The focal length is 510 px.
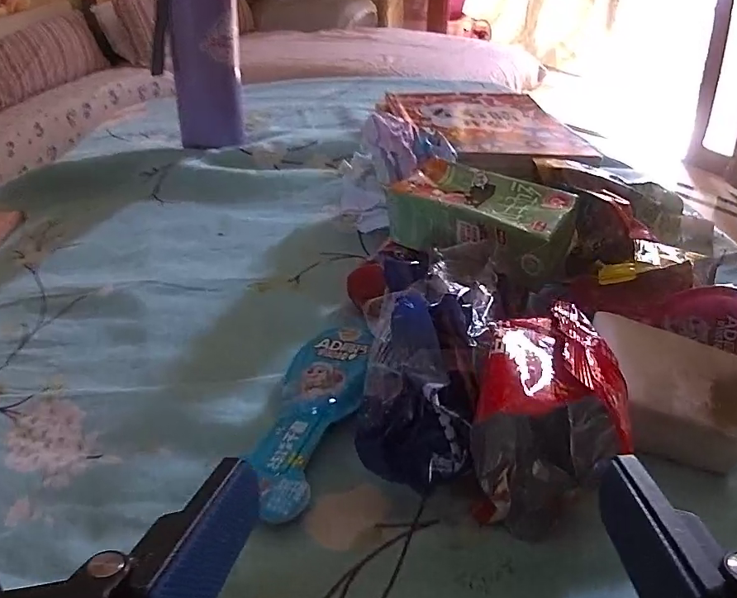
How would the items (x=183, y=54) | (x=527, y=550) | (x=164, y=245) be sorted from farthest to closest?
(x=183, y=54) > (x=164, y=245) > (x=527, y=550)

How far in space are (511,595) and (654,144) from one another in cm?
254.2

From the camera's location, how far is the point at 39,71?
59.00 inches

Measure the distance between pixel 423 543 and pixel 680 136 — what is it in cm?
254.7

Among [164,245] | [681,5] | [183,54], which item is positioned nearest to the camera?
[164,245]

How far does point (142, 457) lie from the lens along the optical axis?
0.614ft

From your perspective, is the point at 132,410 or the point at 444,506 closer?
the point at 444,506

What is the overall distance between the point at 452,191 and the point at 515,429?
0.153m

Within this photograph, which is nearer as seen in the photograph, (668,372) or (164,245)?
(668,372)

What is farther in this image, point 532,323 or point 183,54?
point 183,54

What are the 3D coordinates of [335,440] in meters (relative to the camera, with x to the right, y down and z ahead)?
(-0.014, 0.055, 0.195)

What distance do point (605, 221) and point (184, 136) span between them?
14.49 inches

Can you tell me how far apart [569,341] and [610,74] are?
11.573 ft

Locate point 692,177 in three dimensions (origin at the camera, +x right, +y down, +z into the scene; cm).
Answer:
(138.6, -55.3, 184.6)

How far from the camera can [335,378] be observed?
20.6cm

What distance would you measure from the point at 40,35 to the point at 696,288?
2.235 meters

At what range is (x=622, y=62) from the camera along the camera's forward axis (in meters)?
2.852

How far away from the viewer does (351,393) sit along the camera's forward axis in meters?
0.201

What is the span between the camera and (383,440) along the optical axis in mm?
170

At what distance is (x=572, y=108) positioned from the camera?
2.486 meters

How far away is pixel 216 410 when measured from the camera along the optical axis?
209 millimetres

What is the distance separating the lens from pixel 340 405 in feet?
0.647

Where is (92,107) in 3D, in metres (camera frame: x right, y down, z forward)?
(-0.859, -0.590, 1.330)
